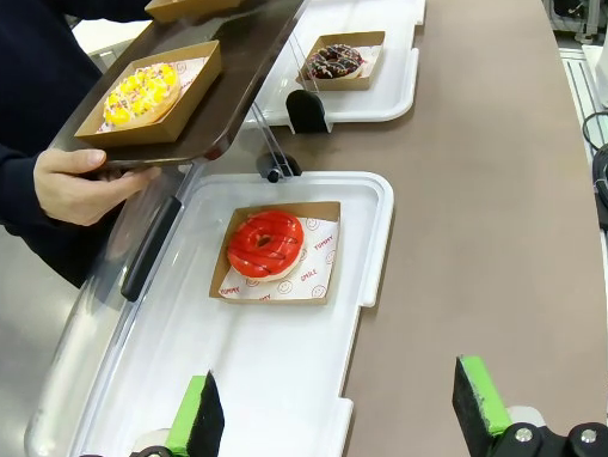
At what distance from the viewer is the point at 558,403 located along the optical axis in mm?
339

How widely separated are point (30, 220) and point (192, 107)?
0.699 feet

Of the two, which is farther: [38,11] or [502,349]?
[38,11]

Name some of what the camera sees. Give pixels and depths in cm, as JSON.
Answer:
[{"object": "white display tray", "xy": [302, 427], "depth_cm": 39.4}, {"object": "red-iced donut", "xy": [264, 244], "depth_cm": 50.8}]

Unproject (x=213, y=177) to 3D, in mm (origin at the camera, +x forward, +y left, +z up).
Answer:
(621, 133, 74)

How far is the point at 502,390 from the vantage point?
36.5 centimetres

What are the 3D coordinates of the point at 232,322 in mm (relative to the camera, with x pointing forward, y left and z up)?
(489, 84, -108)

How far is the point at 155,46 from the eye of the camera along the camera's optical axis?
1.588ft

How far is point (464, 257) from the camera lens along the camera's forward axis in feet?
1.507

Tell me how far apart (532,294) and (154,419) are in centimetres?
43.9

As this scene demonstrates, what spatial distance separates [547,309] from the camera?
1.299 feet

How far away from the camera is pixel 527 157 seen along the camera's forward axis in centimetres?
51.4

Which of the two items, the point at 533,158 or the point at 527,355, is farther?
the point at 533,158

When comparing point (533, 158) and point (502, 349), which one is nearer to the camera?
point (502, 349)

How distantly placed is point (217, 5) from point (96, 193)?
27.9 cm

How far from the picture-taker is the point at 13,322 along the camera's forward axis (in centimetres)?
194.6

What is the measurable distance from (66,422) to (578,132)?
681 mm

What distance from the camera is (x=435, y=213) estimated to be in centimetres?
50.5
